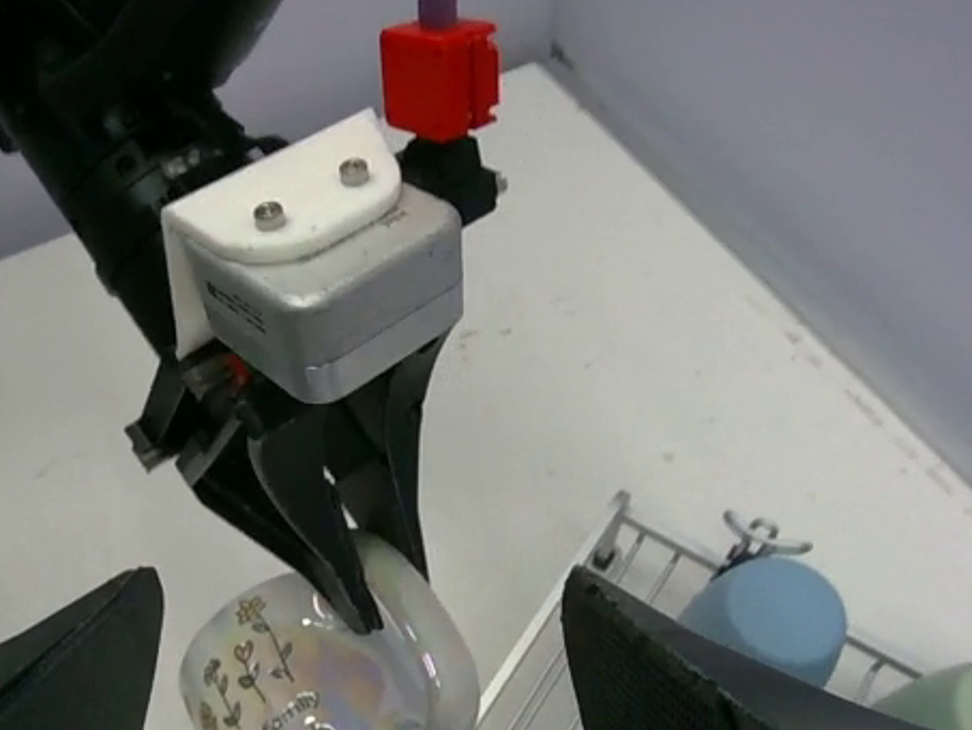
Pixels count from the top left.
Prompt: If the light blue cup slid a bit rightward in the camera's view, would the room between it and the gripper become smaller or larger?
Response: larger

Prompt: Suppose the light blue cup gets nudged to the right in the picture; would it end up more centred?
Response: no

